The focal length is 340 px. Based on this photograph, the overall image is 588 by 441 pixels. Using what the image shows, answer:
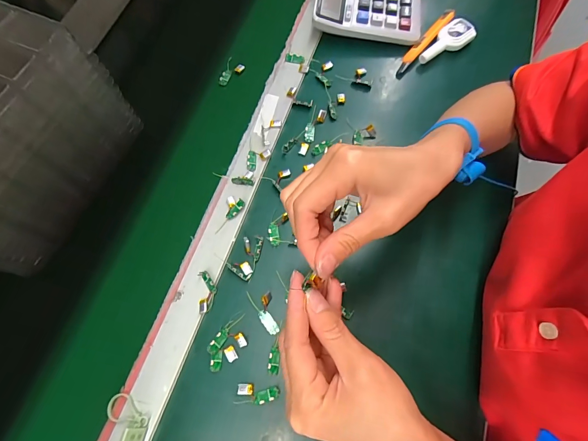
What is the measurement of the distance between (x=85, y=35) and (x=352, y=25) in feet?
4.023

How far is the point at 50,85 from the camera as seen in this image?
345mm

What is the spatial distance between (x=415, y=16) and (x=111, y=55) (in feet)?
4.365

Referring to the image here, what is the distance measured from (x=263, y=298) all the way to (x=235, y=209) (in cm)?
11.5

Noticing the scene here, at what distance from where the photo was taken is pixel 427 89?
482mm

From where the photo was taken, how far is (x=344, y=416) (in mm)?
194

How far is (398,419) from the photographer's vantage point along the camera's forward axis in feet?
0.637

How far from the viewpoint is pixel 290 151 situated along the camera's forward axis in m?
0.445

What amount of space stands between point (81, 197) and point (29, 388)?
24.0 centimetres

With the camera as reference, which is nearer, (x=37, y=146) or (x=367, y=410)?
(x=367, y=410)

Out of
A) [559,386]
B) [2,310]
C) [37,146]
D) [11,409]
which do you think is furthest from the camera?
[2,310]

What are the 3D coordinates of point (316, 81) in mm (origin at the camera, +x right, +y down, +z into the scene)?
(32, -195, 479)

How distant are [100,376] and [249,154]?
36.1cm

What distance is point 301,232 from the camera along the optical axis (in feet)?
0.728

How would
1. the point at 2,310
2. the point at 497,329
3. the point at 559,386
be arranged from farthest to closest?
the point at 2,310 > the point at 497,329 > the point at 559,386

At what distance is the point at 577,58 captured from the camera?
0.914 ft

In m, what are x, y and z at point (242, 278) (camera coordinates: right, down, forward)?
(-0.058, 0.065, 0.381)

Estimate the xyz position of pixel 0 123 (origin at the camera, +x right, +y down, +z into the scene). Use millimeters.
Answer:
(-272, -90, 314)

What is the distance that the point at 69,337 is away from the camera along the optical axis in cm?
46.7

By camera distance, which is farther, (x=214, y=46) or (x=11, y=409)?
(x=214, y=46)

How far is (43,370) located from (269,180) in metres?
0.376

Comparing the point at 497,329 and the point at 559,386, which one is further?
the point at 497,329

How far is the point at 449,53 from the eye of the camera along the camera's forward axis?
1.575 ft
